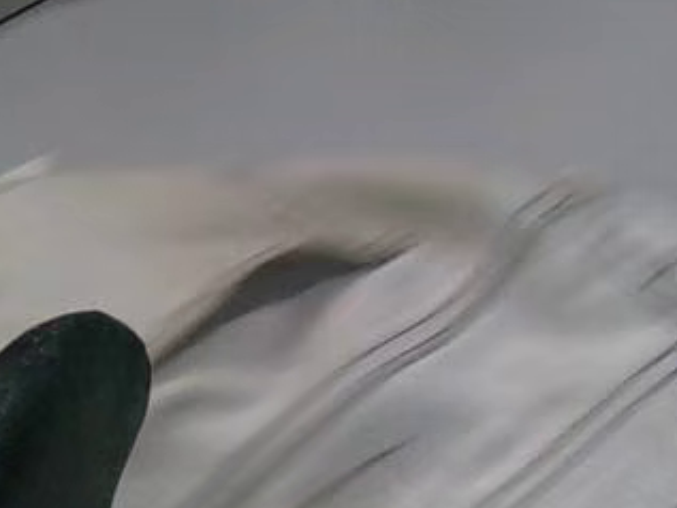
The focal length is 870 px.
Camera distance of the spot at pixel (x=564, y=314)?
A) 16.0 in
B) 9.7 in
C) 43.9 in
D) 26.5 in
B
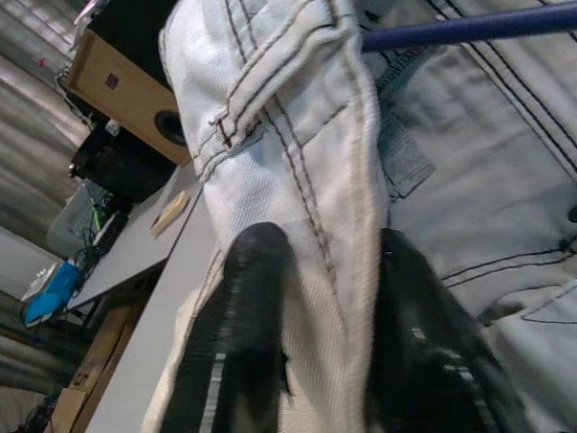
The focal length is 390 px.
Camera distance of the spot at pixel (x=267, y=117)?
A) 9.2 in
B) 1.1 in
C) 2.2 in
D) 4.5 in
D
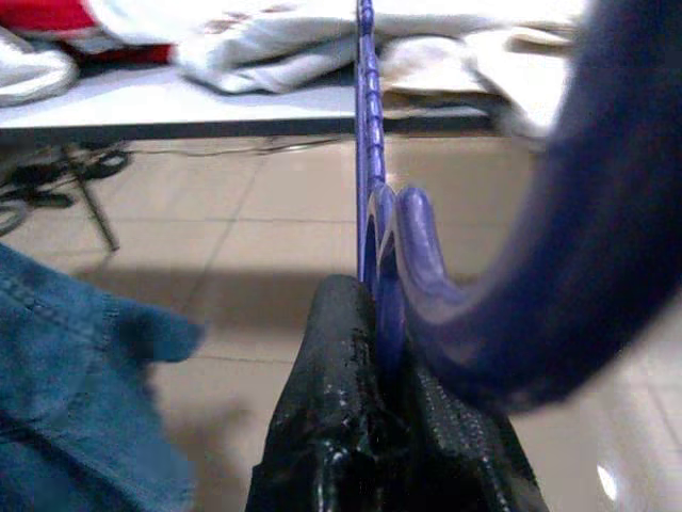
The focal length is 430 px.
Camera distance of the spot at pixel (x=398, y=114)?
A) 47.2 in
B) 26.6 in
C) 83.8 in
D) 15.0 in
D
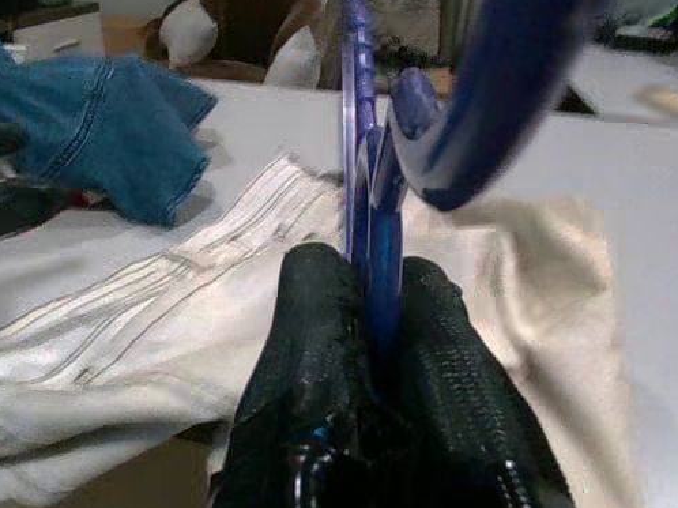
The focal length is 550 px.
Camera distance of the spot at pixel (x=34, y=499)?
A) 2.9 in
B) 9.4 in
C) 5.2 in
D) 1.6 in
B
